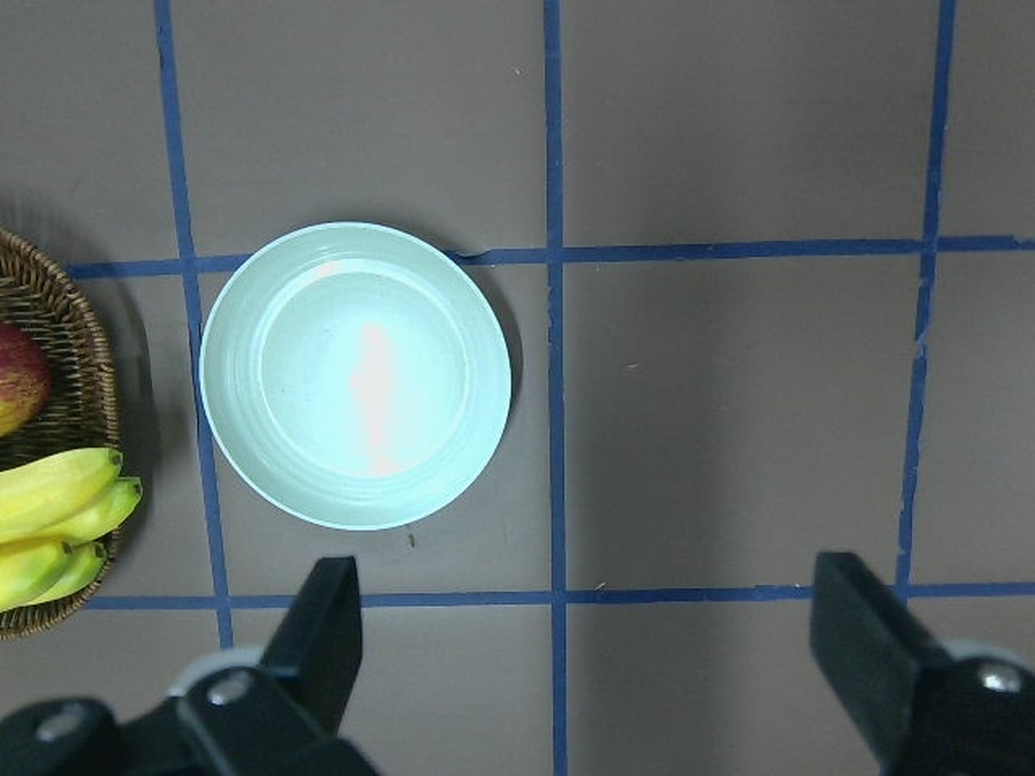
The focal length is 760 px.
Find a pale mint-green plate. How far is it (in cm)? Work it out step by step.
Position in the image: (358, 367)
Edges: (243, 265), (465, 487)
Apparent size = √((465 − 243)² + (487 − 265)²) = 314 px
Physical size ≈ 19.7 cm
Depth = focal length × physical size / apparent size = 760 × 19.7 / 314 = 47.7 cm
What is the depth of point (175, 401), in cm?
50.7
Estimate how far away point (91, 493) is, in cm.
43.3
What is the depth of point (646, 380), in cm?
49.9
